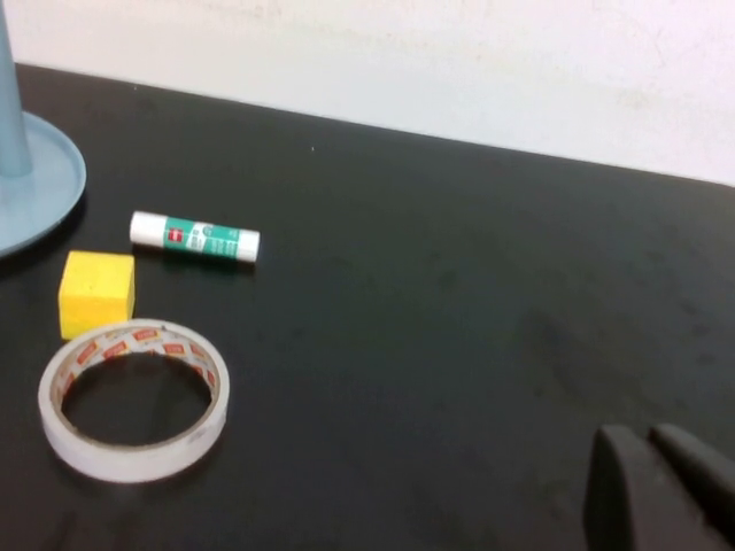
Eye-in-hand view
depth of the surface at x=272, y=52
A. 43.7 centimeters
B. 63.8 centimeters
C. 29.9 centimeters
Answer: B.
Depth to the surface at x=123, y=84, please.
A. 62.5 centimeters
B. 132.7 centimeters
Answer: A.
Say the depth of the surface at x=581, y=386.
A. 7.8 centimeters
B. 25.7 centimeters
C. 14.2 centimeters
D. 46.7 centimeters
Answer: D.
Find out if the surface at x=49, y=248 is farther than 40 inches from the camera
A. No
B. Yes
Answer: A.
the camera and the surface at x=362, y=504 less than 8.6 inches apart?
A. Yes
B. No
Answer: B.
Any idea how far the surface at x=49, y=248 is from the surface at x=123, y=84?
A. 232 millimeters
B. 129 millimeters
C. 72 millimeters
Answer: A.
